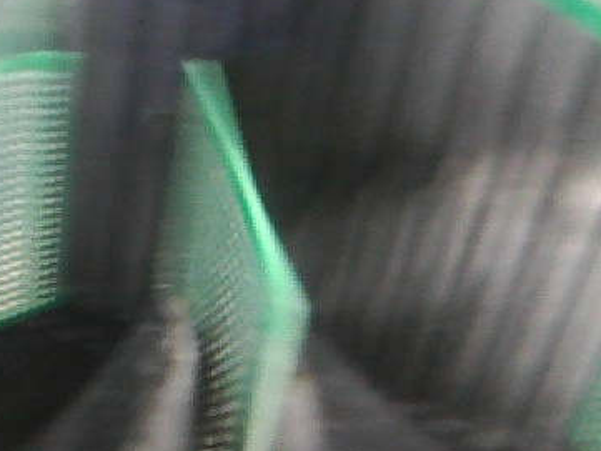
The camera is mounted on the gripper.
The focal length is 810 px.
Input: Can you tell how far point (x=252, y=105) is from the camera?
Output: 16 centimetres.
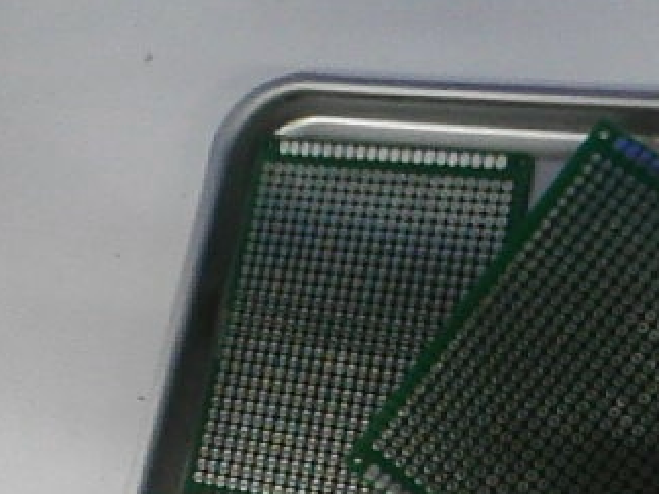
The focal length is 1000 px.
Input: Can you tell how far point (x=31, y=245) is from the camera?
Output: 24 centimetres.
